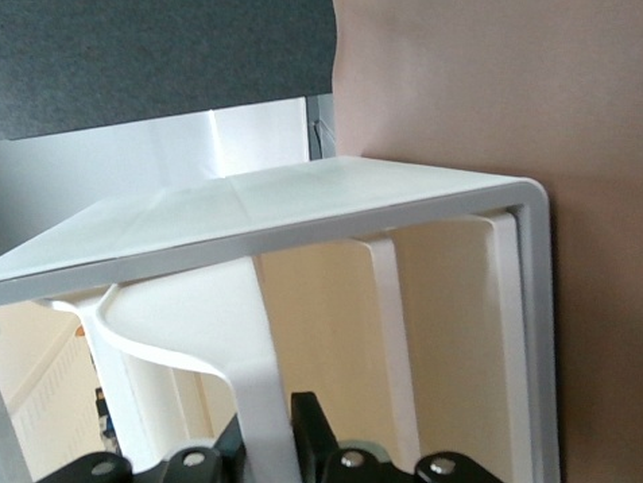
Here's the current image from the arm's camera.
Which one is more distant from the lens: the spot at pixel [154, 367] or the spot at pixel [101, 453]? The spot at pixel [154, 367]
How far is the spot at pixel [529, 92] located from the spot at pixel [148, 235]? About 20.9 cm
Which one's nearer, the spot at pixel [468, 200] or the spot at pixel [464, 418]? The spot at pixel [468, 200]
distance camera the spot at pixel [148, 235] About 26.3 cm
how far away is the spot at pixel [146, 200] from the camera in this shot About 43.1 cm
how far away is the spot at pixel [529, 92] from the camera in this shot About 27.1 cm
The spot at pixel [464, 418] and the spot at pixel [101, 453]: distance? About 26.3 cm
